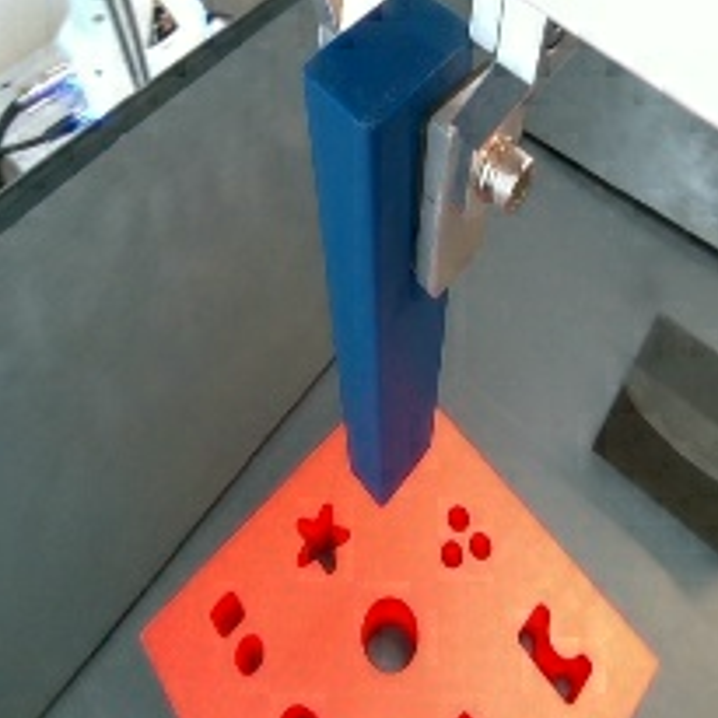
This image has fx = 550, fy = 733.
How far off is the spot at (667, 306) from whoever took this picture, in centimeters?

51.4

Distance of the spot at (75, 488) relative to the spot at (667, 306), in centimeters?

52.0

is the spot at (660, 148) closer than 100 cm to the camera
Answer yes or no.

yes

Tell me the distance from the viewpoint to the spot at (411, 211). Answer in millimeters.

130

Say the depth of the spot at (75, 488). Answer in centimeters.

38.5

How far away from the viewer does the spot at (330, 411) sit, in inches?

18.9

